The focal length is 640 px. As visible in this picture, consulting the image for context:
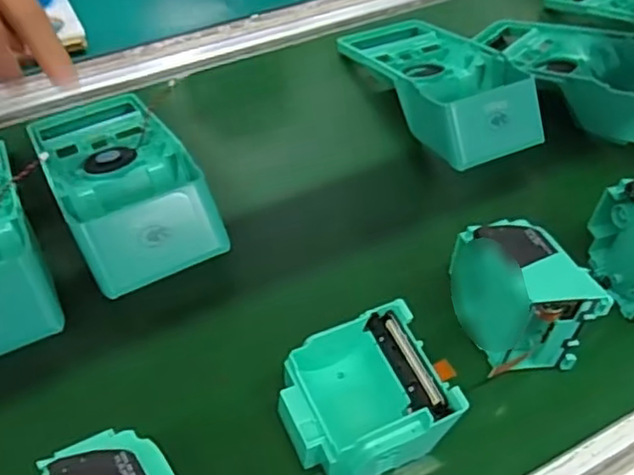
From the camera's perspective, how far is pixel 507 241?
32.5 centimetres

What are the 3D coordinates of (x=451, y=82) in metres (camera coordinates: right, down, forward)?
(0.106, -0.120, 0.502)

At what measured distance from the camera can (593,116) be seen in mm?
465

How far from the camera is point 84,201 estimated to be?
42.2cm

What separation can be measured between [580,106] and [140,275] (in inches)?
13.08

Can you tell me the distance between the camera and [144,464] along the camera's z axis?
0.256 metres

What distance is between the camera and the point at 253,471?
1.080ft

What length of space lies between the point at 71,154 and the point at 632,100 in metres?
0.389

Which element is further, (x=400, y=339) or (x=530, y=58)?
(x=530, y=58)

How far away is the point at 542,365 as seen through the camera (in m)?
0.355

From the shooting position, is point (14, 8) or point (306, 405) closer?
point (306, 405)

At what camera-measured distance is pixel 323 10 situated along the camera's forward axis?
59.9cm

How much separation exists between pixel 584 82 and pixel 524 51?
0.079m

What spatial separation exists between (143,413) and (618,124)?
1.224 ft

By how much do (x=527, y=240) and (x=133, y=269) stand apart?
0.219 m

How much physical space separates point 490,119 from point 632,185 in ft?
0.380

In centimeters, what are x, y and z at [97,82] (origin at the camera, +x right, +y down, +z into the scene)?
(-17.3, -12.2, 53.4)

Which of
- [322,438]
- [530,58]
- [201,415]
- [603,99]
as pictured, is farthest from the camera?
[530,58]

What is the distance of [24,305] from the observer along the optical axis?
0.352 m

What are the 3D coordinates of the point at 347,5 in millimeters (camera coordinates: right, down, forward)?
(29, -212, 605)

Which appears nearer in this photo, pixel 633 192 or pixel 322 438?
pixel 322 438

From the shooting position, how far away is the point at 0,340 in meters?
0.348

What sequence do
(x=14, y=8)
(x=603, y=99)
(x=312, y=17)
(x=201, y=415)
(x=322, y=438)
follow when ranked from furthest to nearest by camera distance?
(x=312, y=17)
(x=603, y=99)
(x=14, y=8)
(x=201, y=415)
(x=322, y=438)
